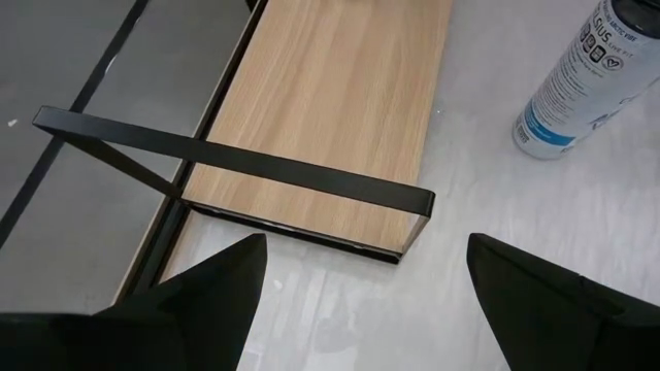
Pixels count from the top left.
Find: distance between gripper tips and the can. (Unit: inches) 8.2
